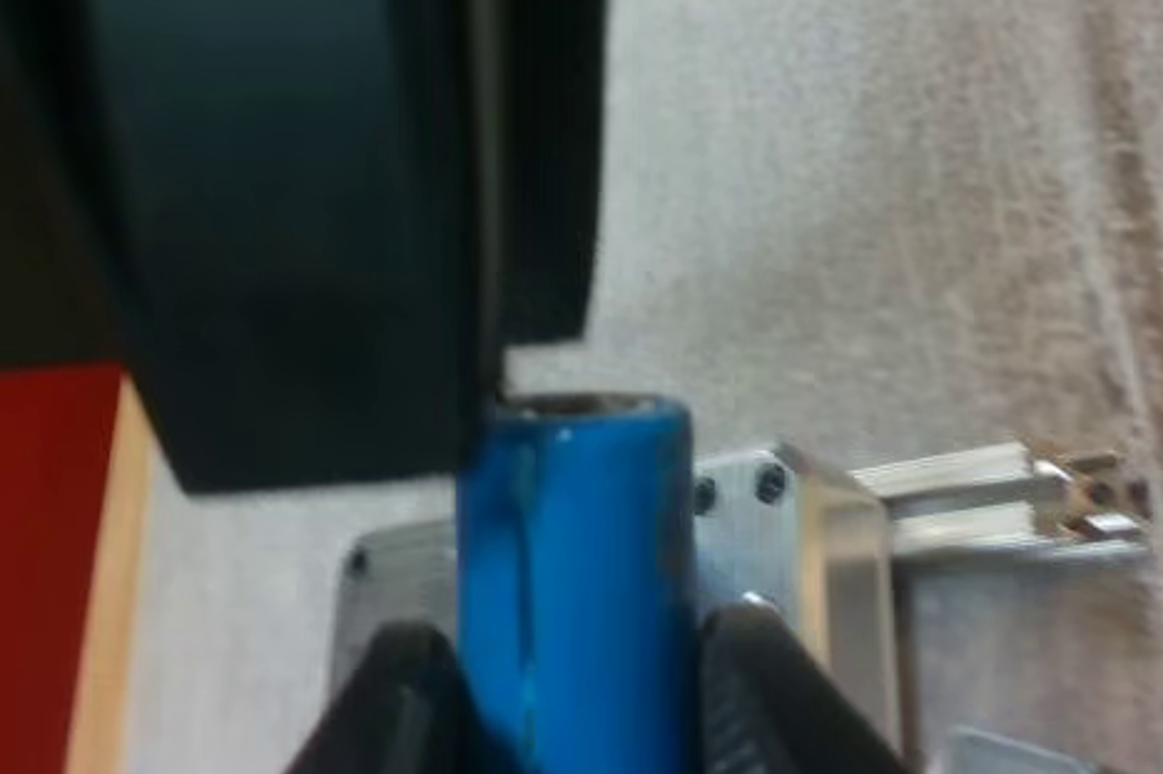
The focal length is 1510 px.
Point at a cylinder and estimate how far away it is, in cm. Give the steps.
Location: (576, 610)
Edge pixels: (458, 615), (690, 610)
Size in pixels = sqrt((690 - 458)^2 + (615 - 610)^2) = 232 px
True size: about 1.4 cm
Depth = focal length * true size / size in pixels = 1510 * 1.4 / 232 = 9.1 cm
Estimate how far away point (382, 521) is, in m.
0.581
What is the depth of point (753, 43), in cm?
52.5
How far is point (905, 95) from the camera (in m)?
0.471
